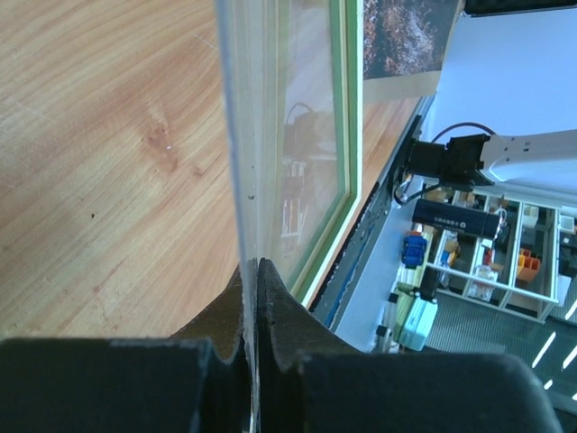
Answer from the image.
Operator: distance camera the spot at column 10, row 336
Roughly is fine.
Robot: ~13 cm
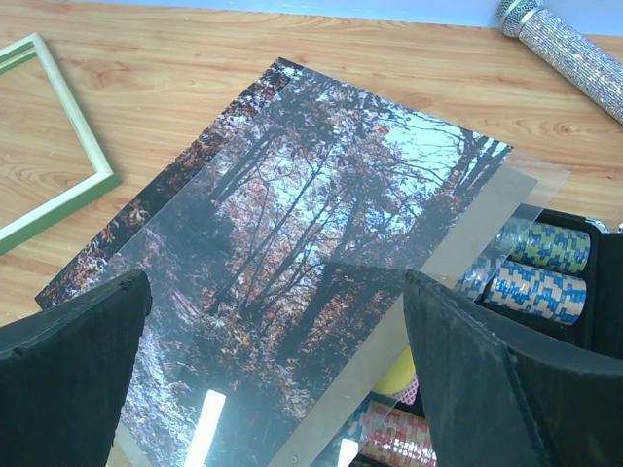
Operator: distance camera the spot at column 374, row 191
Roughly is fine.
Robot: ~39 cm
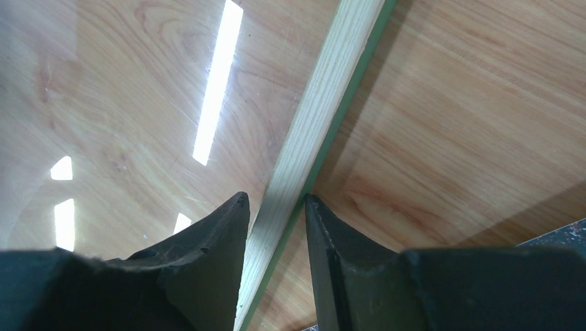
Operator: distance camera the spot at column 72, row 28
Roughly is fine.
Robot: ~20 cm
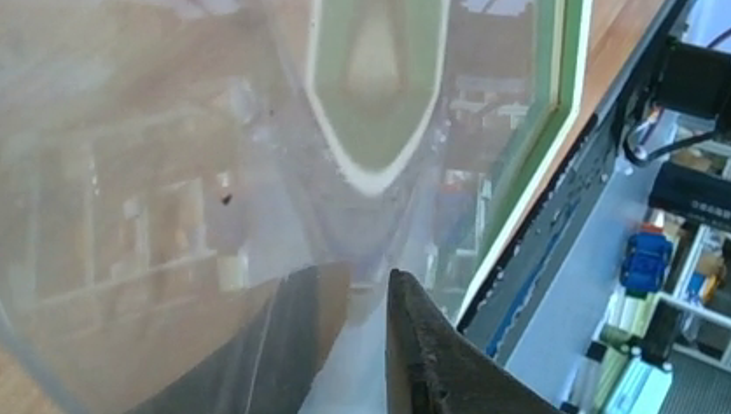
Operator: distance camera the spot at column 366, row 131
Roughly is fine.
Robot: ~25 cm
